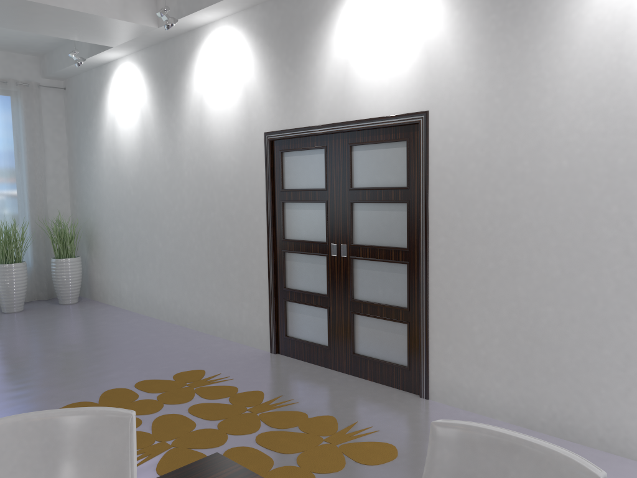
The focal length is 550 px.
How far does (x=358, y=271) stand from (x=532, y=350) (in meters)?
1.49

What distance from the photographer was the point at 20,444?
5.92 feet

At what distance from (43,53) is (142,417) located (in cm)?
608

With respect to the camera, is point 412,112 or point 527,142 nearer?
point 527,142

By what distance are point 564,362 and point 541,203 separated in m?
0.96

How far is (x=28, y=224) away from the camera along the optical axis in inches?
291

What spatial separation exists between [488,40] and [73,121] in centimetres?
647

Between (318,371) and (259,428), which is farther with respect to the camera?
(318,371)

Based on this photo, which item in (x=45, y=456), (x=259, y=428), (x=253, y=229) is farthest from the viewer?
(x=253, y=229)

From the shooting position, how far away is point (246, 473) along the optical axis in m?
1.47

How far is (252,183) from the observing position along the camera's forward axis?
522 cm

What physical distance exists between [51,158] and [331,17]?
5.51 m

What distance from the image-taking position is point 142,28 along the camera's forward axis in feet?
18.4

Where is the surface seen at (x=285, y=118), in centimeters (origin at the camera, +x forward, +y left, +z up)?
(484, 29, 106)

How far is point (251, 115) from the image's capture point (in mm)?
5167

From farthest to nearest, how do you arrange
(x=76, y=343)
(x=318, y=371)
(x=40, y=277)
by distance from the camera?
(x=40, y=277) > (x=76, y=343) > (x=318, y=371)

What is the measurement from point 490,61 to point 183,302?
424 cm

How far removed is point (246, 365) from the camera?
486cm

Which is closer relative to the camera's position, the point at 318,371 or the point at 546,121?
the point at 546,121

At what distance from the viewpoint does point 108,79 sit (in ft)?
23.4

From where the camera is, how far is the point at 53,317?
6892 millimetres

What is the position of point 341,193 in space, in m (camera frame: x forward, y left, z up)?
(4.47, -0.19, 0.37)

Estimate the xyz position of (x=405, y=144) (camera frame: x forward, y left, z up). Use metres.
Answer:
(4.01, -0.64, 0.69)
